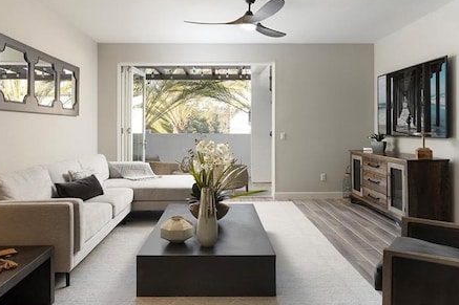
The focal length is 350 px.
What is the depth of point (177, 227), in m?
2.525
